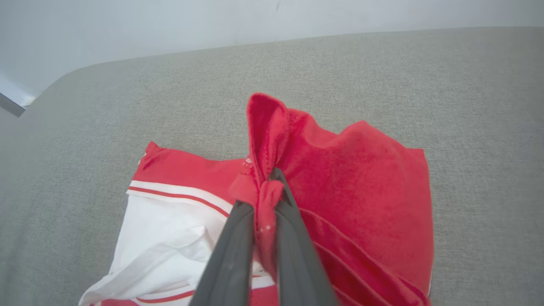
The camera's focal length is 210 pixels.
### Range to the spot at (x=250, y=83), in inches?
11.3 inches

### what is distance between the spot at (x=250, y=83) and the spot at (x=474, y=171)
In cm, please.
26.5 centimetres

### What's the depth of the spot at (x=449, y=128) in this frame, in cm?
20.1 centimetres

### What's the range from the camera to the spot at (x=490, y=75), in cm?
22.9 centimetres

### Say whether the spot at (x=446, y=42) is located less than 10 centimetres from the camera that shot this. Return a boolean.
False

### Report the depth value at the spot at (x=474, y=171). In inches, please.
7.0 inches

